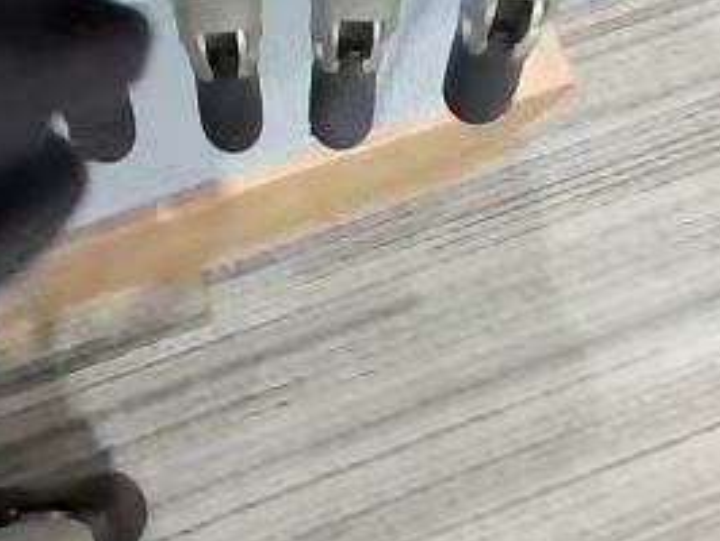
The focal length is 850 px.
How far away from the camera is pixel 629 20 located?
600 millimetres

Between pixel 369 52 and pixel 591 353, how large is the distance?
43.8cm

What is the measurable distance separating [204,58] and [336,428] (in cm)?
41.7

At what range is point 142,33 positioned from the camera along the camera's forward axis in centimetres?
8.7

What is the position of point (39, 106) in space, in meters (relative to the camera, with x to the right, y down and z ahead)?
(-0.028, -0.014, 0.072)

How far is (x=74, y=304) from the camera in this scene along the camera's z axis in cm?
52.7

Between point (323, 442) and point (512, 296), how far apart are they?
15.2cm

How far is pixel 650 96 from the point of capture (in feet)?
1.962

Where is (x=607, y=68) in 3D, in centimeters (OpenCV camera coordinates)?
(15.9, -13.3, 59.6)

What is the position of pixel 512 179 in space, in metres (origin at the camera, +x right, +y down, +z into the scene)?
(0.096, -0.059, 0.580)

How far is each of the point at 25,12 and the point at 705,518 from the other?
0.592 meters

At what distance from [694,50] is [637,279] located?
157 millimetres

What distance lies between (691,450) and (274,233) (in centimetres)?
28.7

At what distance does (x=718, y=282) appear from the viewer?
1.954ft

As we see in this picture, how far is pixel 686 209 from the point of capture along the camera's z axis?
59.5cm

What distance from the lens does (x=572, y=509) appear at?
570 millimetres

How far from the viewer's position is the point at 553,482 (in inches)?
22.44

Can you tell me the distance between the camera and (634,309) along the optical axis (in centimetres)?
58.6
